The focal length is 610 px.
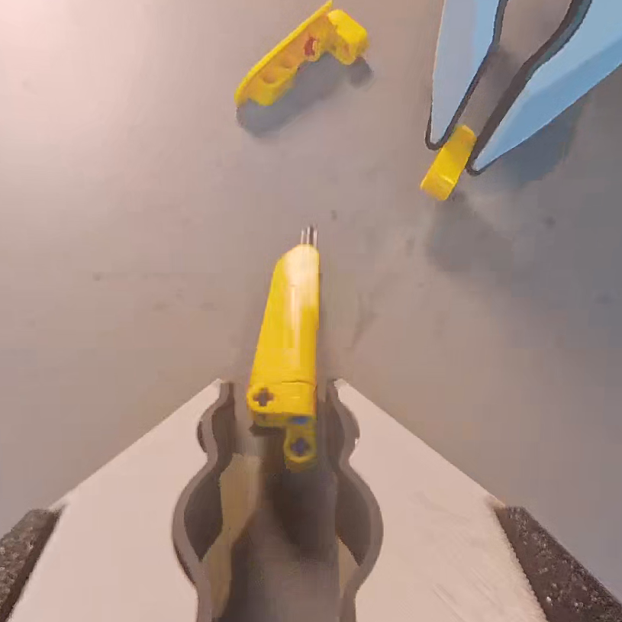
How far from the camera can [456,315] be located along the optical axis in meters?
0.182

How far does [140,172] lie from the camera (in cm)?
18.0

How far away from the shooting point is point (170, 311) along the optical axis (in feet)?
0.534

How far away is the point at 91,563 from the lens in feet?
0.257

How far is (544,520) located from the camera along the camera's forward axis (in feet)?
0.521

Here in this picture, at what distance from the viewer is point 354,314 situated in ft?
0.575

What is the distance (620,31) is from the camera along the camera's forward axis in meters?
0.170
